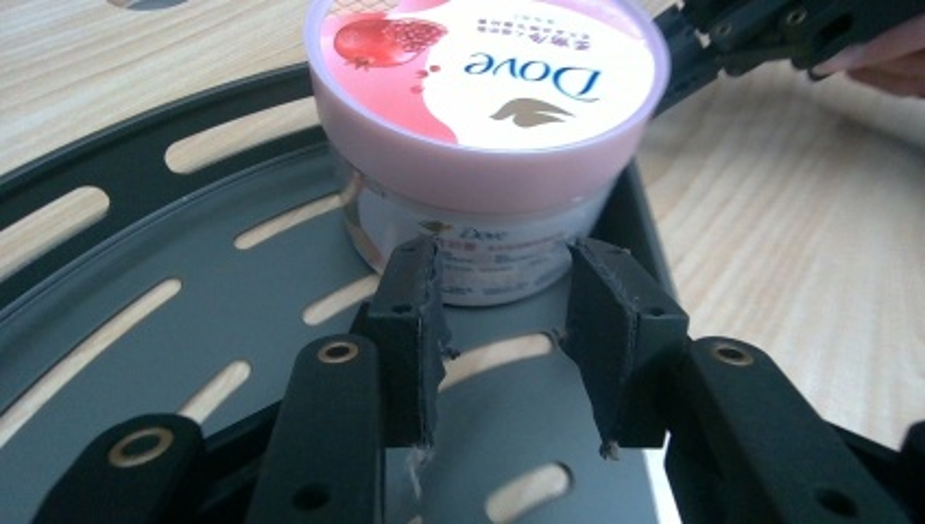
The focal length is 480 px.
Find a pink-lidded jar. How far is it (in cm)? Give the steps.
Pixel: (487, 97)
Opposite edges: (339, 152), (631, 152)
Apparent span = 631 - 339 = 292 px
Real span ≈ 7.5 cm
Depth = focal length × real span / apparent span = 480 × 7.5 / 292 = 12.3 cm
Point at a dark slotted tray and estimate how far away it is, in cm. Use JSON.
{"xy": [515, 426], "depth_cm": 13.9}
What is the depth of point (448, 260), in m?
0.136
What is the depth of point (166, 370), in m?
0.140
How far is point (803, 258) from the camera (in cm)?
18.6
